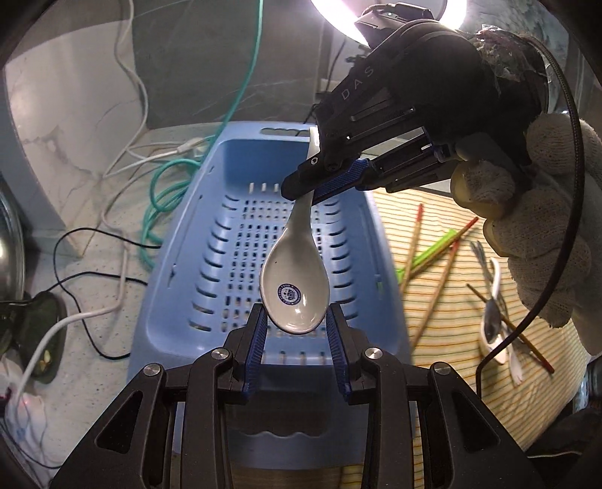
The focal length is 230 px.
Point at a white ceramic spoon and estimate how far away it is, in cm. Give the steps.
Position in the image: (295, 278)
Opposite edges: (261, 271), (321, 260)
Span in the image = √((321 - 261)² + (271 - 260)²) = 61 px
Actual span ≈ 3.8 cm
Distance from the camera = focal length × actual span / span in the image = 230 × 3.8 / 61 = 14.3 cm
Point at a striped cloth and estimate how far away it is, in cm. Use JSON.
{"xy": [444, 331], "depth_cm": 18.3}
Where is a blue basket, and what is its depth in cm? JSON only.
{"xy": [210, 240], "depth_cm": 24.5}
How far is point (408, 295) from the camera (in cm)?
20.4
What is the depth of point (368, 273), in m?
0.195
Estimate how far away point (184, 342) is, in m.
0.167
